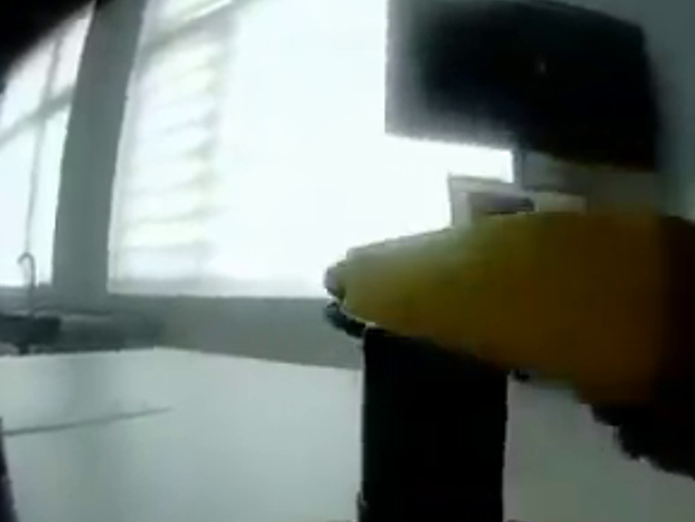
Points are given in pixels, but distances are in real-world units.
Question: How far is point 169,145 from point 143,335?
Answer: approx. 0.75 metres

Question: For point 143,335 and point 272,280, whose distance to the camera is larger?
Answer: point 143,335

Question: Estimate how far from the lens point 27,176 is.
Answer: approx. 2.77 metres

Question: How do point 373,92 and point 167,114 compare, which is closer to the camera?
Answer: point 373,92

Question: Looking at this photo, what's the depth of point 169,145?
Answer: approx. 1.92 metres

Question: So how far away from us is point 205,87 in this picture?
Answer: approx. 1.83 metres

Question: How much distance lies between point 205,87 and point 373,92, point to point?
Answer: approx. 0.76 metres

